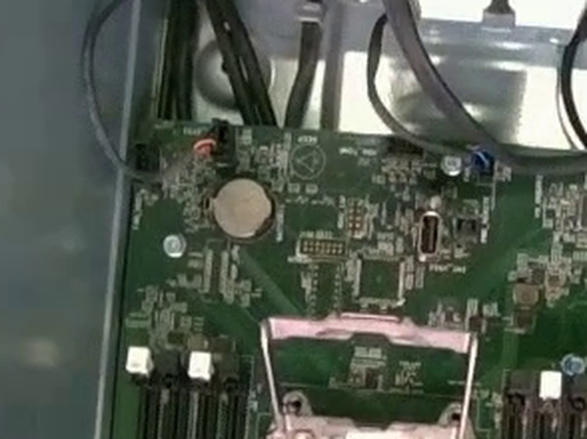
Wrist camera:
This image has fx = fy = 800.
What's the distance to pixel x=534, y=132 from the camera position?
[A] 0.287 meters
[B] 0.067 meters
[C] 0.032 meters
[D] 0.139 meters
[A] 0.287 meters
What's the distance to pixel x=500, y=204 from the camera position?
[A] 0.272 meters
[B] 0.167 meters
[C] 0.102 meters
[A] 0.272 meters
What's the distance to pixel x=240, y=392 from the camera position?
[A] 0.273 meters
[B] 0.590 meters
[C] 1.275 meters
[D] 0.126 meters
[A] 0.273 meters
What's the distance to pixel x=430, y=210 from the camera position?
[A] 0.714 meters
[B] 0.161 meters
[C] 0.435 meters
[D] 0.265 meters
[D] 0.265 meters
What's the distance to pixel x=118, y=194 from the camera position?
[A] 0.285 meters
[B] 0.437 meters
[A] 0.285 meters
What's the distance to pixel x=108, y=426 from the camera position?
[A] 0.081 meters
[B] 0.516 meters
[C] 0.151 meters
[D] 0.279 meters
[D] 0.279 meters
